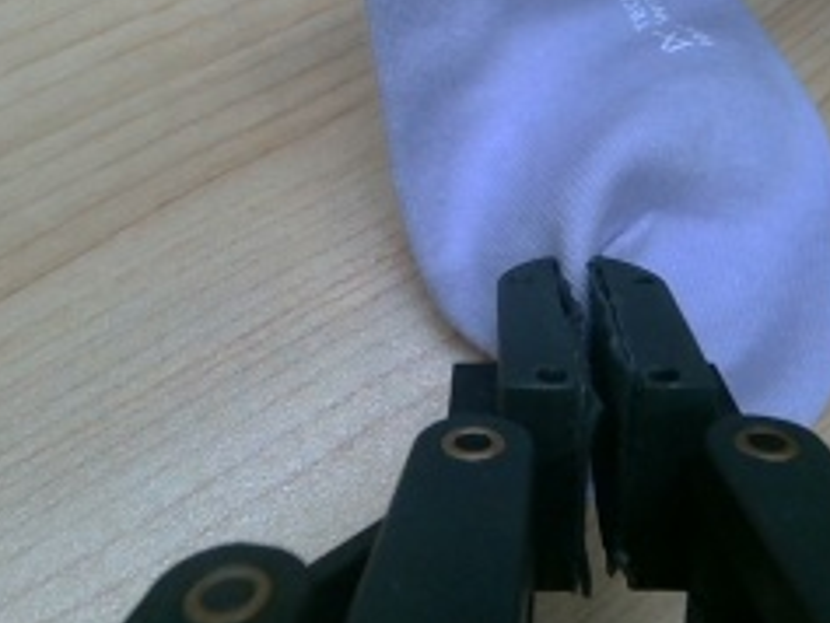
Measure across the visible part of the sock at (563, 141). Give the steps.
Actual size ≈ 6.9 cm
Opposite edges: (390, 141), (828, 141)
Size in the image = 828 - 390 = 438 px
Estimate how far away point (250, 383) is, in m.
0.113
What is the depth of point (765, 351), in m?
0.101
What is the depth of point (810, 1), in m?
0.150
